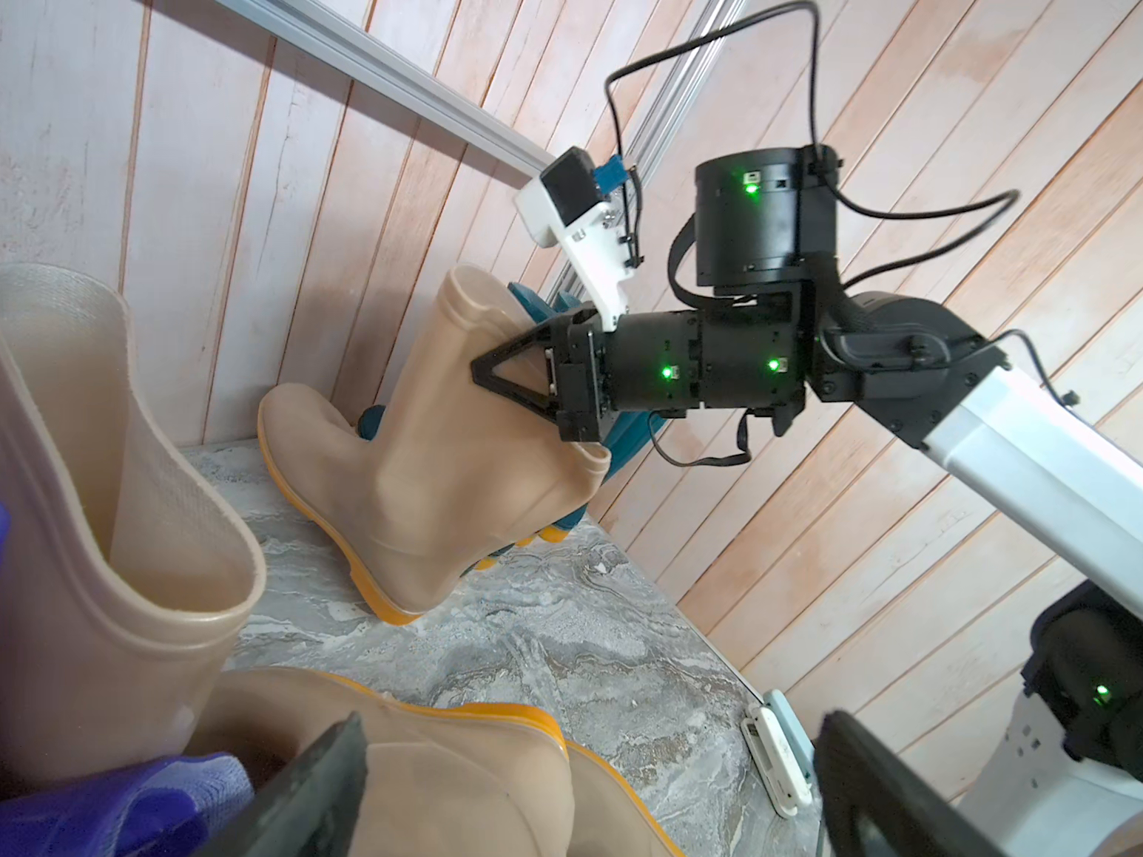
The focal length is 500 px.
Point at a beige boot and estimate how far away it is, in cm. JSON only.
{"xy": [127, 589], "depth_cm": 12.9}
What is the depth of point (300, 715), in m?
0.245
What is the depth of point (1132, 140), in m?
0.514
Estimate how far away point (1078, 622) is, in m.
0.313
